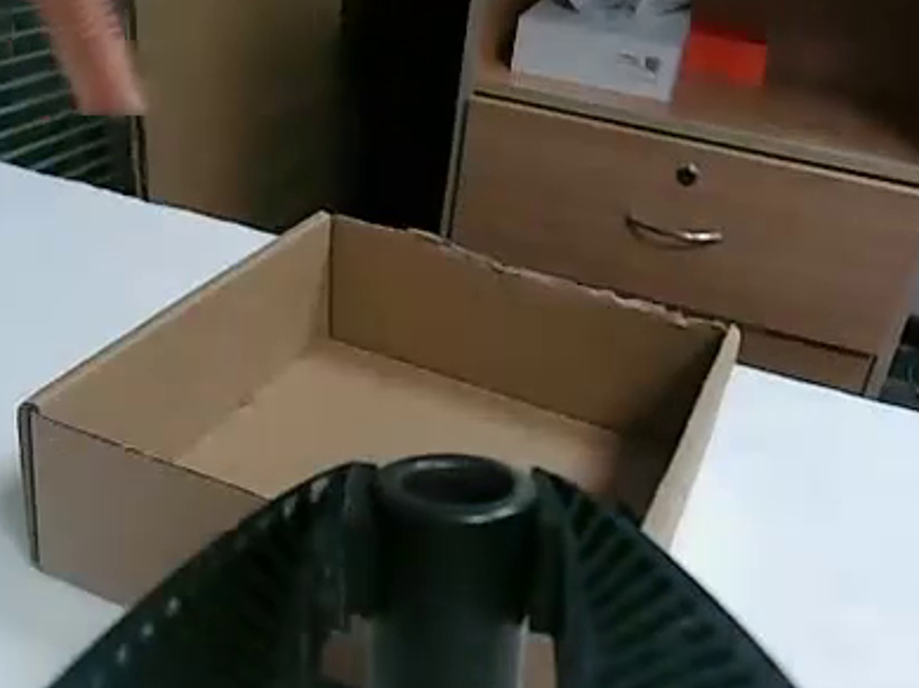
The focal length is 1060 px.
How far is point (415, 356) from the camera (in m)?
0.39
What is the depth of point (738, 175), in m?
1.10
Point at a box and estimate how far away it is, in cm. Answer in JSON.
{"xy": [356, 340], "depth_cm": 40.1}
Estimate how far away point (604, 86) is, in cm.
117.4
